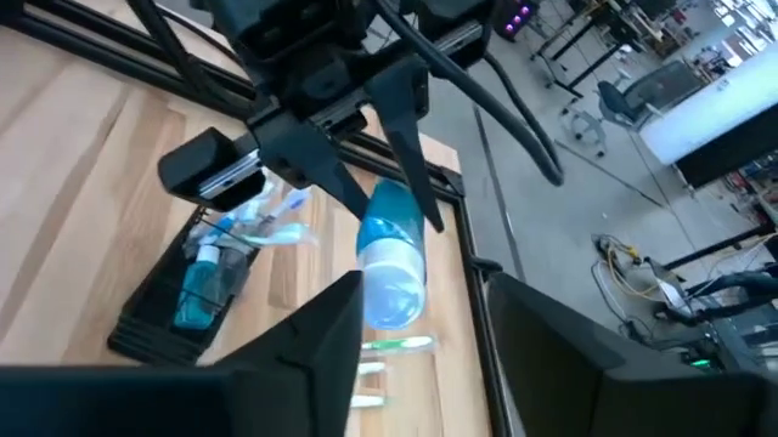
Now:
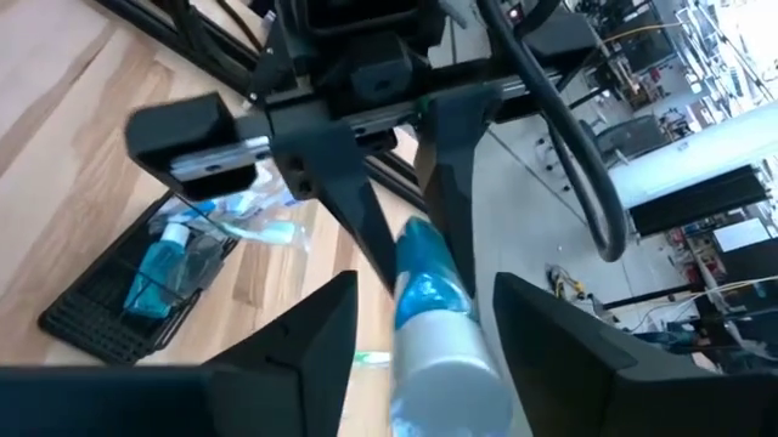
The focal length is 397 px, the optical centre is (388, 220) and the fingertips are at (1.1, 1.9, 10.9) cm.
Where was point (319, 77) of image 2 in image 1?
[281, 93]
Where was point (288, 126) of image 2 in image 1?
[269, 137]
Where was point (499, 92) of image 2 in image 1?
[419, 62]
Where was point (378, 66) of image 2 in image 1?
[319, 72]
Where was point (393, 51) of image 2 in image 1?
[326, 58]
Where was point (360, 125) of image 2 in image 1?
[326, 118]
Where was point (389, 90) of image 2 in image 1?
[336, 86]
